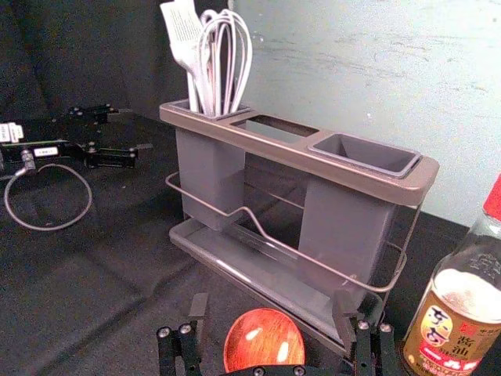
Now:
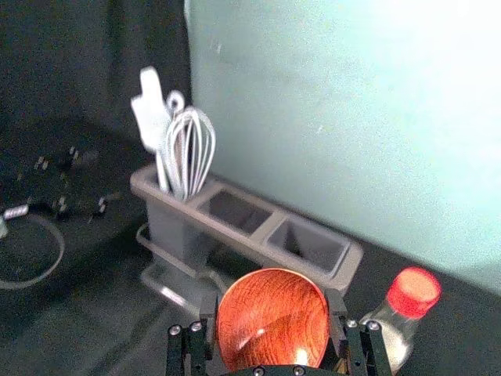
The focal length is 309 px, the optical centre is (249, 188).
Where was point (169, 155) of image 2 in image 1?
[201, 74]
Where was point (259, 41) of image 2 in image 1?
[302, 25]
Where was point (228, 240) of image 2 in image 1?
[264, 150]
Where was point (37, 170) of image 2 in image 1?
[72, 115]
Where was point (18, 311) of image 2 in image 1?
[41, 260]
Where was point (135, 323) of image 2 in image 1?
[159, 279]
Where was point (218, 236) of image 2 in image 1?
[252, 150]
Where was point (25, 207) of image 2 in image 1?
[55, 149]
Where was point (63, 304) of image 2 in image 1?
[85, 256]
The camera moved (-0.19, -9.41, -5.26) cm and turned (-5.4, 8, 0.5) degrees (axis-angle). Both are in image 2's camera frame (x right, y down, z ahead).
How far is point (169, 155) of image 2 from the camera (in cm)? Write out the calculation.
Same point in image 1: (201, 74)
Lens distortion: small
Corrected for the turn = (201, 74) rotated by (5.4, -8, -0.5) degrees = (151, 36)
Parallax in y = 36 - 155 = -119 px
Pixels from centre = 36 - 188 = -152 px
Depth = (focal length * move down - pixels from centre * move ahead) / parallax = (309 * (-9.41) - (-152) * (-5.26)) / (-119) = (-2907.69 - 799.52) / (-119) = -3707.21 / (-119) = 31.2 cm
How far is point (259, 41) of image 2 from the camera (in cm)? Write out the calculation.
Same point in image 1: (302, 25)
Lens distortion: small
Corrected for the turn = (302, 25) rotated by (5.4, -8, -0.5) degrees = (258, -12)
Parallax in y = -12 - 41 = -53 px
Pixels from centre = -12 - 188 = -200 px
Depth = (focal length * move down - pixels from centre * move ahead) / parallax = (309 * (-9.41) - (-200) * (-5.26)) / (-53) = (-2907.69 - 1052) / (-53) = -3959.69 / (-53) = 74.7 cm
